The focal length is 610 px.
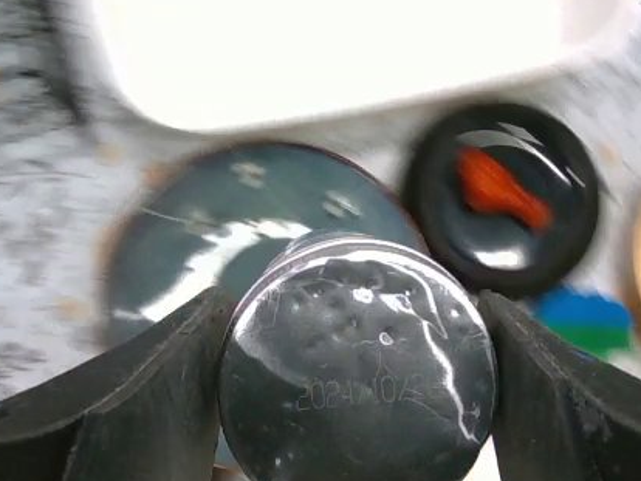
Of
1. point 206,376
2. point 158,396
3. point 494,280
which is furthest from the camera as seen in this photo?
point 494,280

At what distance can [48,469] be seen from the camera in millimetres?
66

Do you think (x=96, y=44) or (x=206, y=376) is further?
(x=96, y=44)

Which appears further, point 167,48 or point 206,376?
point 167,48

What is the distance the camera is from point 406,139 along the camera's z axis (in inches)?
17.30

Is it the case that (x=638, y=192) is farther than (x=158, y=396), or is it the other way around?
(x=638, y=192)

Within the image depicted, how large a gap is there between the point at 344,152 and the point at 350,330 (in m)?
0.319

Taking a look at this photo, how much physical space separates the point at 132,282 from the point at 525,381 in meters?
0.333

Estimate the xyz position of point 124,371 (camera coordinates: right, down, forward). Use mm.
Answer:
(-30, 20, 95)

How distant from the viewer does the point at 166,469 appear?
0.103 metres

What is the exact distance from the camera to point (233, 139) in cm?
43.6

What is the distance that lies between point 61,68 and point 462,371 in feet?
1.343

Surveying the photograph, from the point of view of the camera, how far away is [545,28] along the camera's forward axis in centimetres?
45.9

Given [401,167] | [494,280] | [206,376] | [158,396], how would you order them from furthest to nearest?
[401,167] → [494,280] → [206,376] → [158,396]

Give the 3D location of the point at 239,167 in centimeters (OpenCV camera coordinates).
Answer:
(-5.4, -4.9, 41.4)

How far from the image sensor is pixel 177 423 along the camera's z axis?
108mm

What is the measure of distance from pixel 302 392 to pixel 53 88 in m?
0.387

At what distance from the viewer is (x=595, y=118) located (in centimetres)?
44.9

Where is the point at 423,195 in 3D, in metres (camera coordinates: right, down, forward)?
(0.072, -0.031, 0.420)

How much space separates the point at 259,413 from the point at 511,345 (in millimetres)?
53

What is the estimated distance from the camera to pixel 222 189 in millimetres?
414

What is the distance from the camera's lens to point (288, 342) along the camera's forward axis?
0.127 meters

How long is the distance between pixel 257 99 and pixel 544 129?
0.208m
